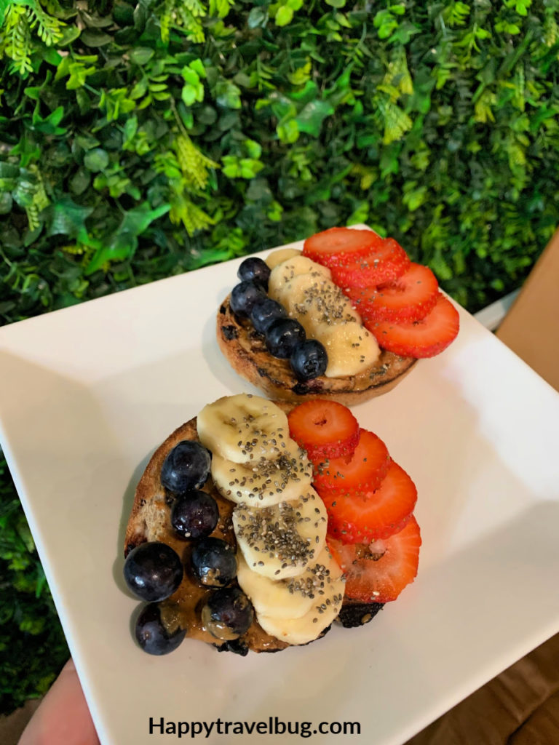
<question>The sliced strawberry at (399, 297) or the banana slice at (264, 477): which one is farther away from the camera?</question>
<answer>The sliced strawberry</answer>
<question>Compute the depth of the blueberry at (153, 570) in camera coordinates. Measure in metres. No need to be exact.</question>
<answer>0.21 m</answer>
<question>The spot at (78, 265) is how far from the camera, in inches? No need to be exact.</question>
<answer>12 in</answer>
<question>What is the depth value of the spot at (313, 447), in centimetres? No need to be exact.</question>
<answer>24 cm</answer>
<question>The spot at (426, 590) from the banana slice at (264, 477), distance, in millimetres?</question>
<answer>69 mm</answer>
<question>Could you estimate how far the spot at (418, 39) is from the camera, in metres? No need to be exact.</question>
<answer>0.33 m</answer>
